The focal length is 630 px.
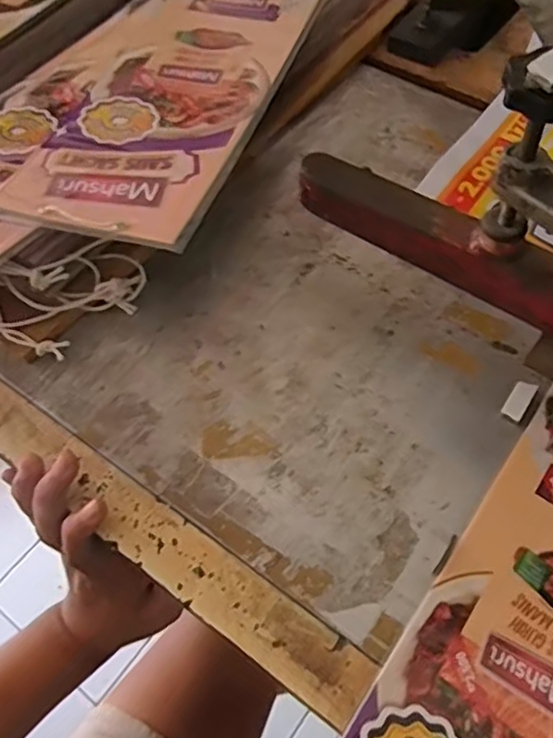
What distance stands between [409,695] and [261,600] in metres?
0.087

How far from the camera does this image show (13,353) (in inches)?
16.44

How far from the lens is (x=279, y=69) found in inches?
19.06

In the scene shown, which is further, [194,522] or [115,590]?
[115,590]

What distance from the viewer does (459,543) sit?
334 mm

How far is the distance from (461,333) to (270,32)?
0.971 feet

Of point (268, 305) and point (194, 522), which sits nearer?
point (194, 522)

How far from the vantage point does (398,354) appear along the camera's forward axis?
15.69 inches

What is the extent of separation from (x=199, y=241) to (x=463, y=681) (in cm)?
32.3

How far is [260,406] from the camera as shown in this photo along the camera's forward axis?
38.9cm

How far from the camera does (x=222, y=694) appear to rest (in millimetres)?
553

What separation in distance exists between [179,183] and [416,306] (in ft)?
0.574

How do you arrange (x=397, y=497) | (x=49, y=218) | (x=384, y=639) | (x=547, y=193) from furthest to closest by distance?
(x=49, y=218) > (x=397, y=497) > (x=384, y=639) > (x=547, y=193)

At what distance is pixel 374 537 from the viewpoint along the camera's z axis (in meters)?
0.343

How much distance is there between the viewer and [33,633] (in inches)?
17.87

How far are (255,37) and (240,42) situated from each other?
1.3cm

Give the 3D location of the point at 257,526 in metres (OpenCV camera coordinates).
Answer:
(-0.010, 0.087, 0.351)

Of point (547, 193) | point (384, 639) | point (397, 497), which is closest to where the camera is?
point (547, 193)

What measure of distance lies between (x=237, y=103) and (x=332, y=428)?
9.87 inches

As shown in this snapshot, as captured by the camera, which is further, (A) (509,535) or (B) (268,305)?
(B) (268,305)

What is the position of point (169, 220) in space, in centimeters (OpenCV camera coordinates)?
(-6.5, -9.0, 38.7)

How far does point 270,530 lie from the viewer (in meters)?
0.350

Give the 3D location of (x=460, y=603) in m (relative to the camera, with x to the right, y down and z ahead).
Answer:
(0.095, 0.120, 0.318)
